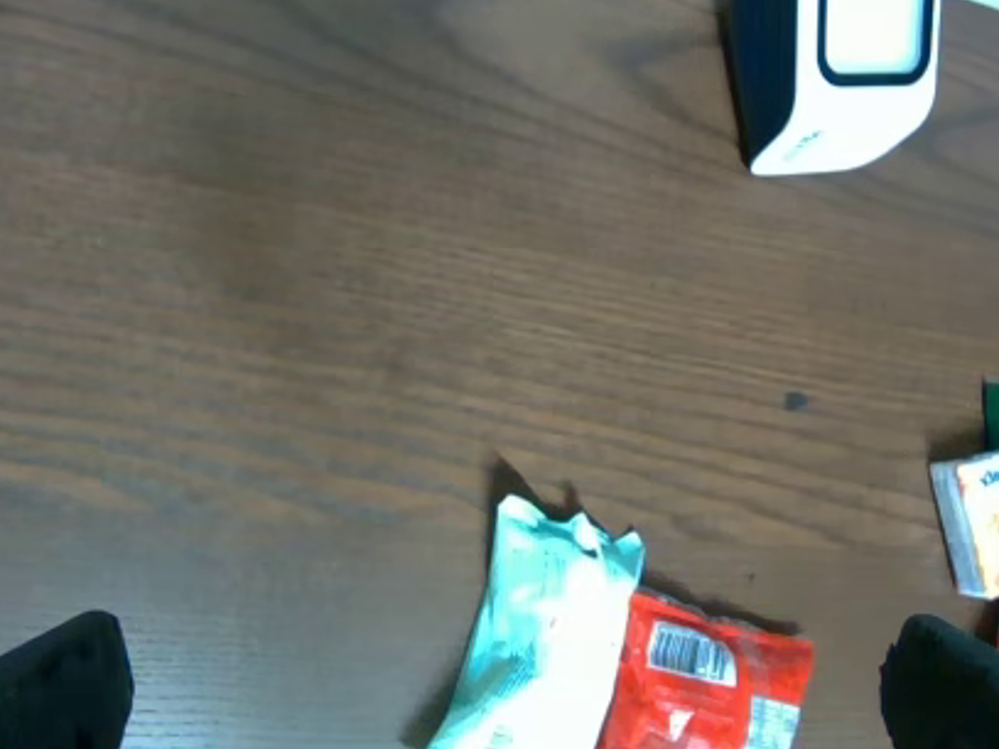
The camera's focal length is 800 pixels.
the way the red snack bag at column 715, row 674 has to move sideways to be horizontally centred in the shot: left.
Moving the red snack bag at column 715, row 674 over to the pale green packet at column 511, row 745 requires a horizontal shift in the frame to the left.
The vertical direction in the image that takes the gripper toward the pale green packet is down.
